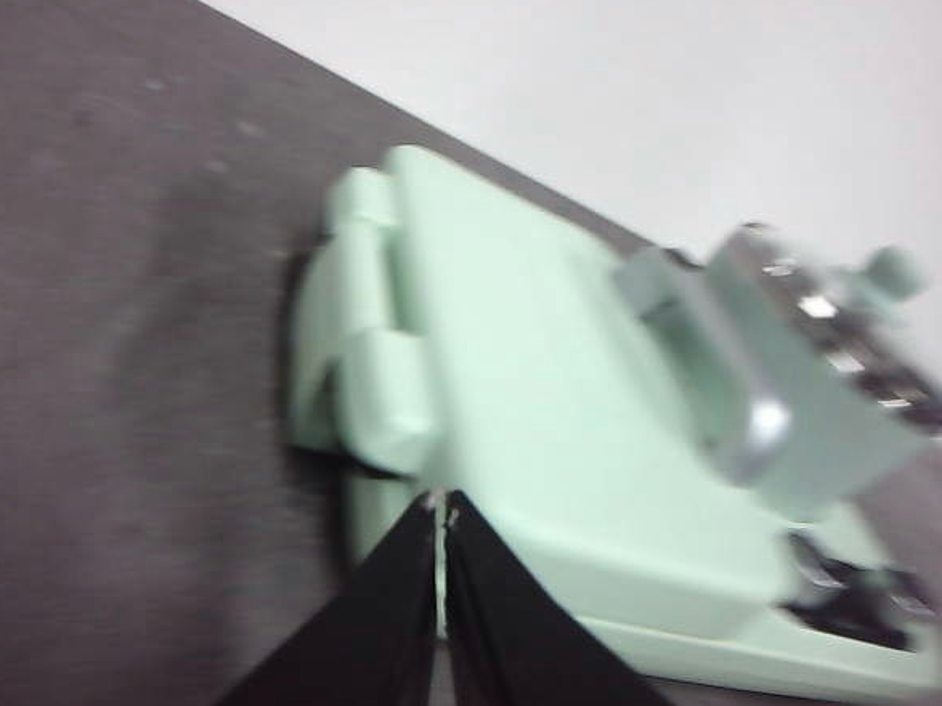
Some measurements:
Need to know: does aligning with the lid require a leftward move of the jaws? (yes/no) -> no
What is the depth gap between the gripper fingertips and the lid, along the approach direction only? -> roughly 270 millimetres
